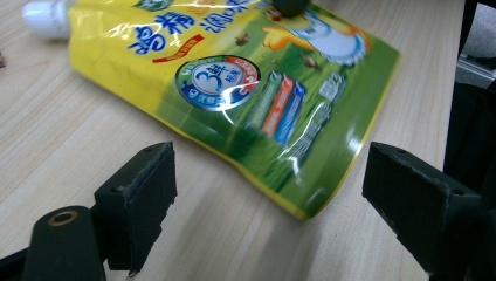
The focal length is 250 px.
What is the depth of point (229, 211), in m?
0.12
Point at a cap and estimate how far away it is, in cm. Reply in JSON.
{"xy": [43, 13], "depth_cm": 14.6}
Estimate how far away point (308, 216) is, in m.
0.12
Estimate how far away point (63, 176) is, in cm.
12.2
